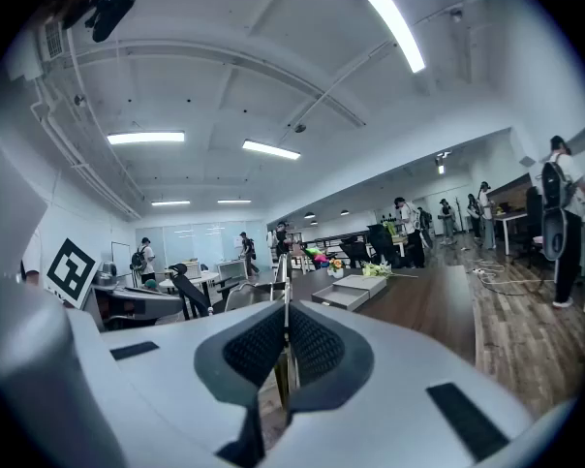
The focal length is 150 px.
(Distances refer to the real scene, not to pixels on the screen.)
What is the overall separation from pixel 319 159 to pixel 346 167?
3.081 feet

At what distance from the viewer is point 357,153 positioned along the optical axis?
290.4 centimetres

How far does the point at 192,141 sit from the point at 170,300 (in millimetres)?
3957

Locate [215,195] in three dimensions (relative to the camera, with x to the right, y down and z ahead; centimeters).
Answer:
(-313.8, -157.0, 541.4)

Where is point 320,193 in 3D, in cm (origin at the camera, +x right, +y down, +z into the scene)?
(78.5, -115.5, 400.6)

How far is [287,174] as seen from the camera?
4.96m

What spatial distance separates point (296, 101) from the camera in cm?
217.2

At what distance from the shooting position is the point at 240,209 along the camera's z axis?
19.431 feet

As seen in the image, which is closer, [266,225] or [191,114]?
[191,114]

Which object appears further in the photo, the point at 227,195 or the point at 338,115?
the point at 227,195

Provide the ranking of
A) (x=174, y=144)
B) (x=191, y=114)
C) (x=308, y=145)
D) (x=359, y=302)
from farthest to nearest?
(x=308, y=145), (x=174, y=144), (x=191, y=114), (x=359, y=302)

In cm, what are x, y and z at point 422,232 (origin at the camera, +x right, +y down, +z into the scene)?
(262.2, -2.5, 236.1)

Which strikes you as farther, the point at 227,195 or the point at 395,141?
the point at 227,195

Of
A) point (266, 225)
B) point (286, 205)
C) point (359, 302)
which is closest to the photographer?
point (359, 302)

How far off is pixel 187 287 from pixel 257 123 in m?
3.25

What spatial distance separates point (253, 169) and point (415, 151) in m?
4.41

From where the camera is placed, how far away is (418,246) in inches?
93.88

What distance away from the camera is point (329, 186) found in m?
3.70

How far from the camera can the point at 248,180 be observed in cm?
528.3

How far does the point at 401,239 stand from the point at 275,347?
10.187 ft

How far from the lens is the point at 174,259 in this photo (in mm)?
4283

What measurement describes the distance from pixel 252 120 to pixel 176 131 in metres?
1.60

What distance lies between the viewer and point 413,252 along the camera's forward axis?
89.96 inches
